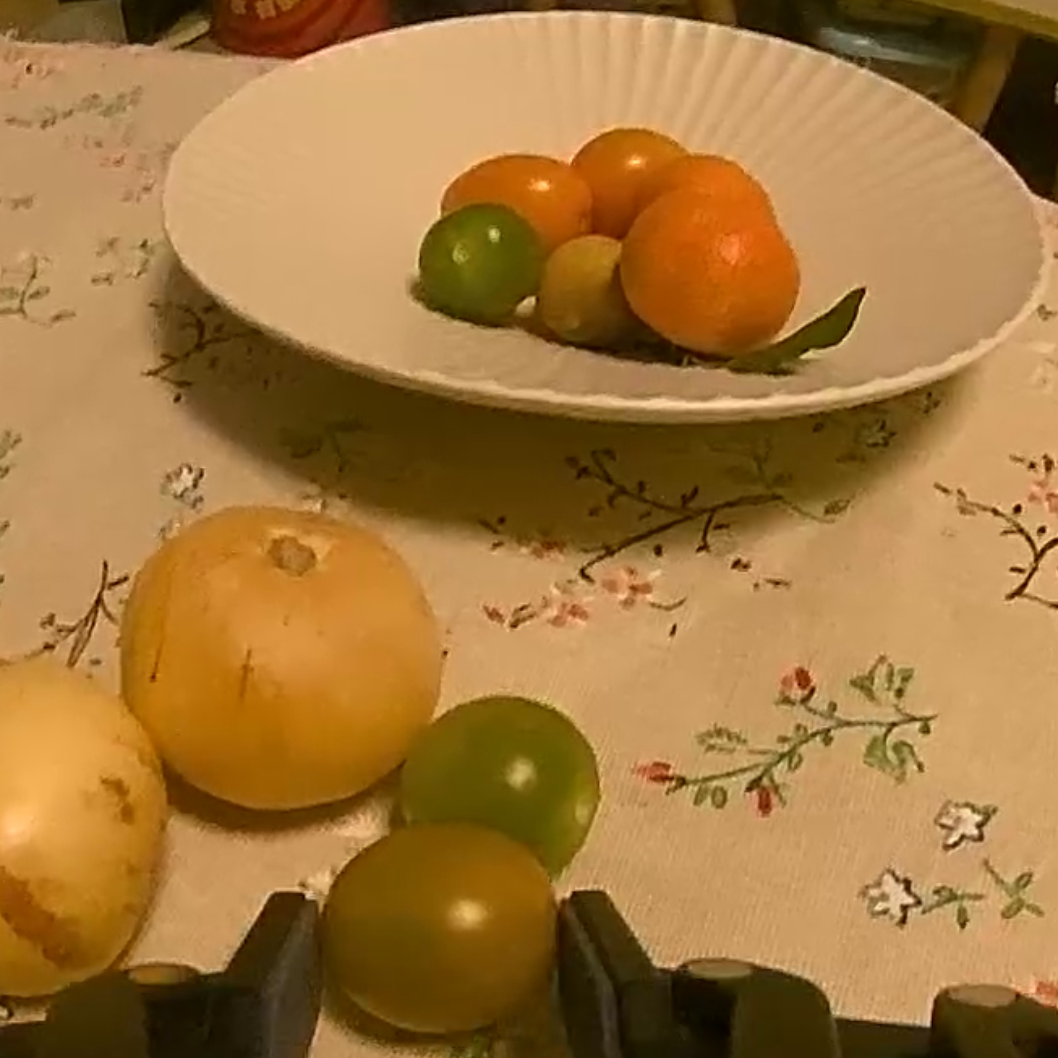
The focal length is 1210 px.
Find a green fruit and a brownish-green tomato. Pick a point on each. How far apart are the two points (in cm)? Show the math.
Green fruit: at (512, 768), depth ≈ 17.7 cm
Brownish-green tomato: at (441, 921), depth ≈ 14.4 cm
Difference in the image plane ≈ 1.9 cm
Depth difference = 17.7 - 14.4 = 3.3 cm
Total distance = √(difference in the image plane² + depth difference²) = √(1.9² + 3.3²) = 3.8 cm
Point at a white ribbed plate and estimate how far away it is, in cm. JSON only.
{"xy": [305, 190], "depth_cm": 29.6}
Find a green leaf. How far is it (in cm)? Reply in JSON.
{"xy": [828, 329], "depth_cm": 22.3}
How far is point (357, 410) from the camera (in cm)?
27.1
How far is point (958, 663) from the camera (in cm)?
20.8
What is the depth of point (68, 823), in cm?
15.9
